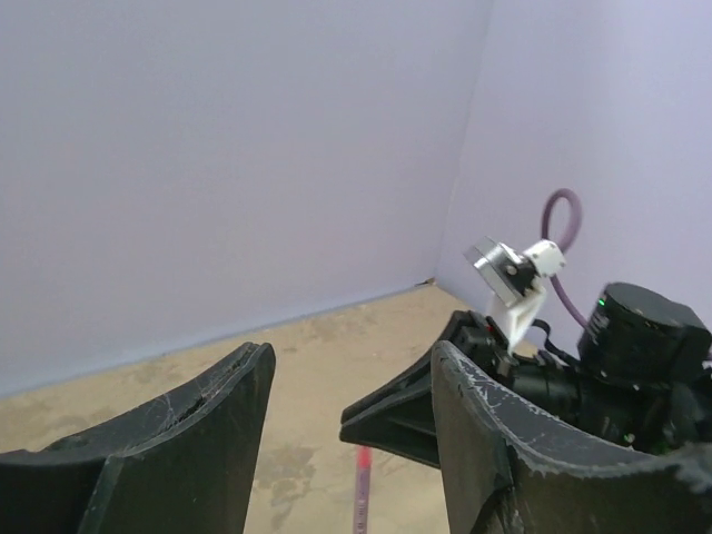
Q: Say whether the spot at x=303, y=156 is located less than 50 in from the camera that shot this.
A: Yep
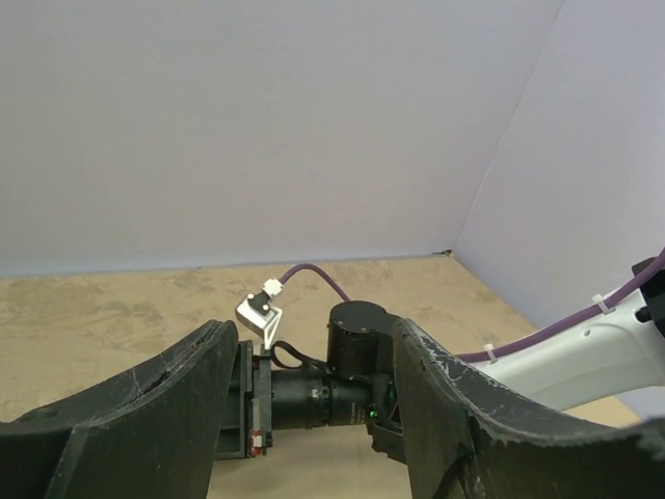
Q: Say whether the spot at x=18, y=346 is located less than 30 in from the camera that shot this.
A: Yep
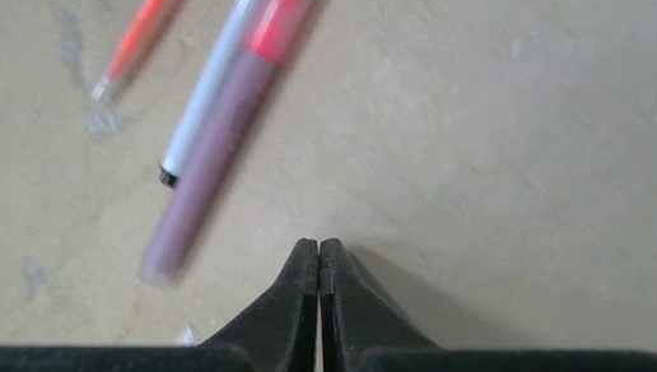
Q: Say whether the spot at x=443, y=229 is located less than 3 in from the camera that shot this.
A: Nope
